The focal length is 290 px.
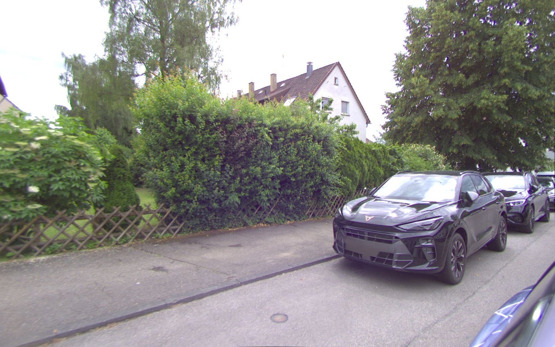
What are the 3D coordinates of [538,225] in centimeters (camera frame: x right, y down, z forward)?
(764, 155, 830)

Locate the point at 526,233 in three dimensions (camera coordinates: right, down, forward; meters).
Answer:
(6.47, 1.55, 7.34)

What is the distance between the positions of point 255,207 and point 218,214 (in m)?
1.19

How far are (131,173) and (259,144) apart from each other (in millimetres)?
2928

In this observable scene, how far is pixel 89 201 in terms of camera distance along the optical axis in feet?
18.6

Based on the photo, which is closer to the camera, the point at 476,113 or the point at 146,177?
the point at 146,177

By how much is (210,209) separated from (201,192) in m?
0.67

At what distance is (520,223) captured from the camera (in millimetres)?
7613

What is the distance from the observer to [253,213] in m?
7.35

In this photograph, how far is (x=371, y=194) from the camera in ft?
18.1

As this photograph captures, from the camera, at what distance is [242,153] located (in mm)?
6806

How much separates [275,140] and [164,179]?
114 inches

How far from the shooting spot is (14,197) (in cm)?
459

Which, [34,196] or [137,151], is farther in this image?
[137,151]

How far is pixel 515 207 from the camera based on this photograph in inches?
292

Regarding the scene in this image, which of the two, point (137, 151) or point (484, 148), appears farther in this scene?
point (484, 148)

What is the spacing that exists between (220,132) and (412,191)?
14.3ft

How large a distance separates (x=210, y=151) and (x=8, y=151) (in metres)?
3.45

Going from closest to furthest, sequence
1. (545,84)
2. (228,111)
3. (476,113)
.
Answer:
(228,111)
(545,84)
(476,113)

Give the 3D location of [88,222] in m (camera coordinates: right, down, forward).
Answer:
(-3.27, 0.89, 5.06)

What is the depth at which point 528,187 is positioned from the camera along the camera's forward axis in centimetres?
827

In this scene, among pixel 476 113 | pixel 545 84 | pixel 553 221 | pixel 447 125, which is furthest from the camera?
pixel 447 125

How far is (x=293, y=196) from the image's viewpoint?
8186mm
